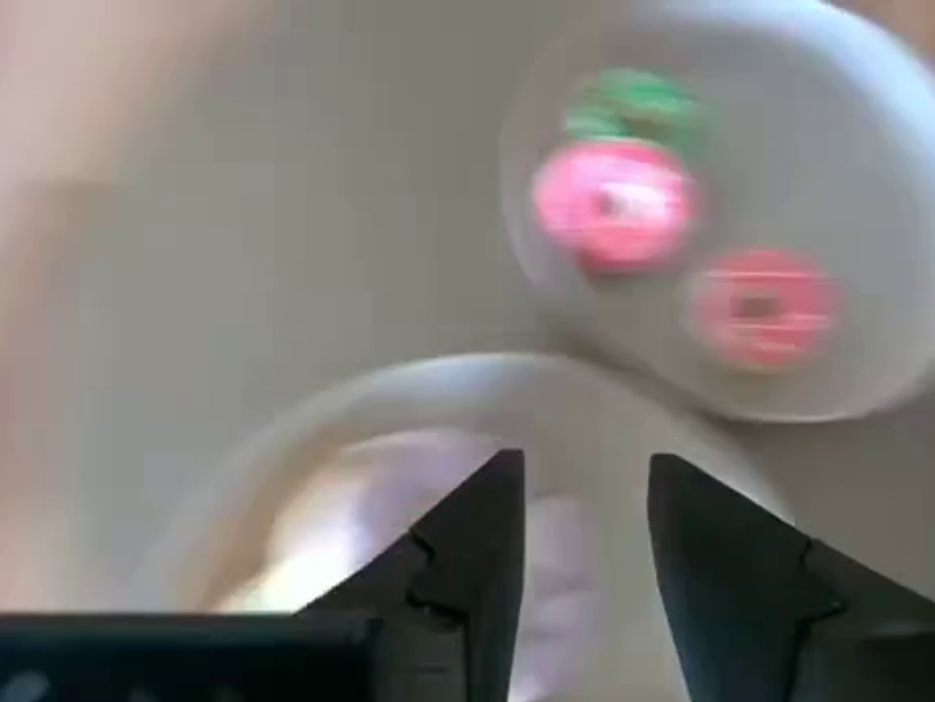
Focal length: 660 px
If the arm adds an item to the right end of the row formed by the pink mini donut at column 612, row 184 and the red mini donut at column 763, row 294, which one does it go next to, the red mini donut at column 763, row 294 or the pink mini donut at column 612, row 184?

the red mini donut

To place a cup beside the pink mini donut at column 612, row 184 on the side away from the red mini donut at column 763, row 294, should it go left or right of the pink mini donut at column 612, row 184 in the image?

left

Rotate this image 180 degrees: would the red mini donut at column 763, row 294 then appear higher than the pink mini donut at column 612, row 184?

yes

